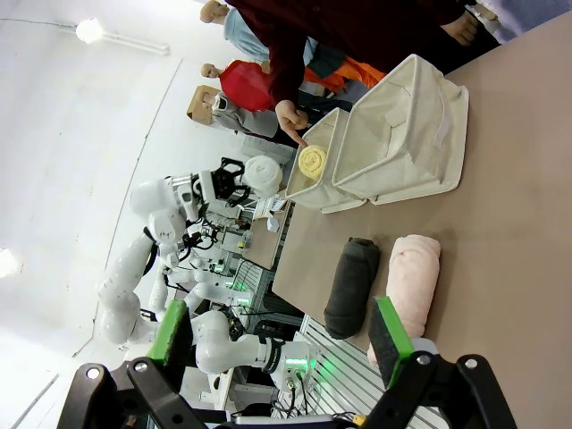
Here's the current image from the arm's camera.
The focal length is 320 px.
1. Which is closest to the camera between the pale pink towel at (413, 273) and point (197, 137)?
pale pink towel at (413, 273)
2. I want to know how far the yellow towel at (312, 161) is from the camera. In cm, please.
77.8
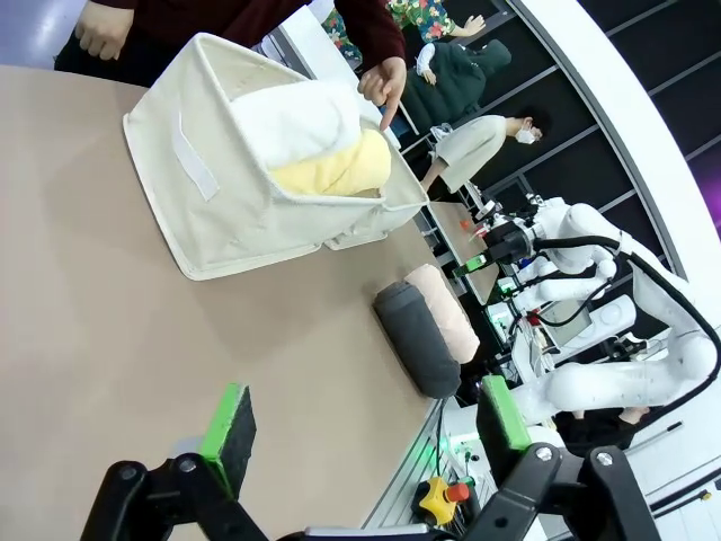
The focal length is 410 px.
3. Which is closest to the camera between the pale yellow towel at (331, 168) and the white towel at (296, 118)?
white towel
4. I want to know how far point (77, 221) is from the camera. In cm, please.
29.0
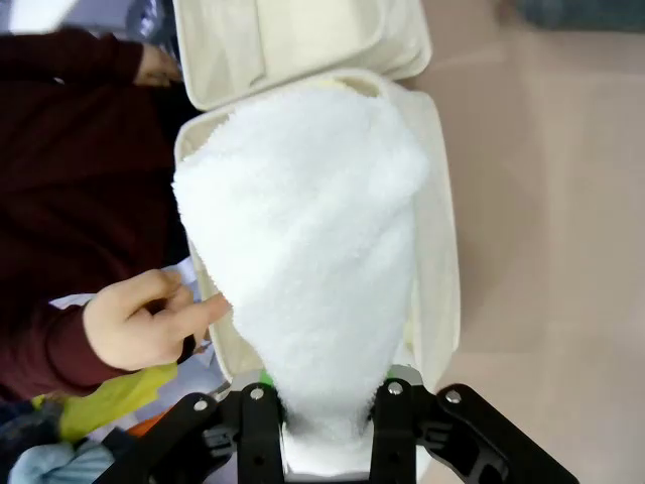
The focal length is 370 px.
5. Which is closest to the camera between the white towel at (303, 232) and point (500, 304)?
white towel at (303, 232)
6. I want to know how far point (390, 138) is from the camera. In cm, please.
9.4
